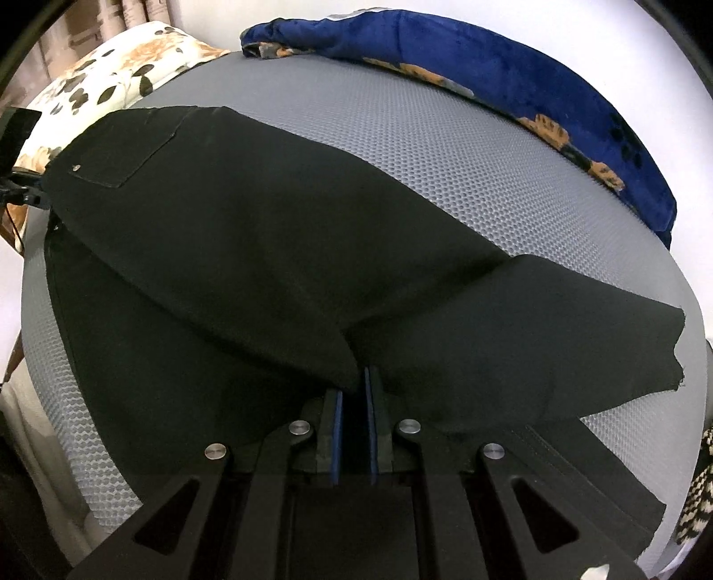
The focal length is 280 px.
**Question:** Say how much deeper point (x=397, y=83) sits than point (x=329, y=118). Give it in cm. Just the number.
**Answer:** 6

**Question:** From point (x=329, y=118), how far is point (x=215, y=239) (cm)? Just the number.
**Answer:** 17

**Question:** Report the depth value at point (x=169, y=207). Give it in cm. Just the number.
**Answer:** 16

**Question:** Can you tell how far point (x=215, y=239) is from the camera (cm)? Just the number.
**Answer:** 14

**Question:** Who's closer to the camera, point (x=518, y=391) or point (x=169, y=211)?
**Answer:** point (x=518, y=391)

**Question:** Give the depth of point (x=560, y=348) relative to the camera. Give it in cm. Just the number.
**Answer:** 12

